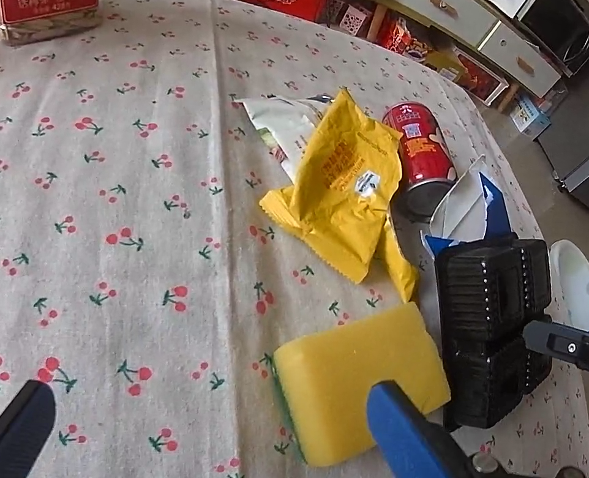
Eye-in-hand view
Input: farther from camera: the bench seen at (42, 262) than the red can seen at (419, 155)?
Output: nope
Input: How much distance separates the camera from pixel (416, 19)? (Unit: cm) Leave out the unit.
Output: 110
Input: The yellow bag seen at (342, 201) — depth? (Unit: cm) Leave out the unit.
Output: 24
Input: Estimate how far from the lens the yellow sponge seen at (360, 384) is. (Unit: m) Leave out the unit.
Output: 0.16
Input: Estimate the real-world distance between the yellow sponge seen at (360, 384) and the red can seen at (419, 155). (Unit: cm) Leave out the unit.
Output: 17
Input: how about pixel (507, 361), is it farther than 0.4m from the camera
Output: nope
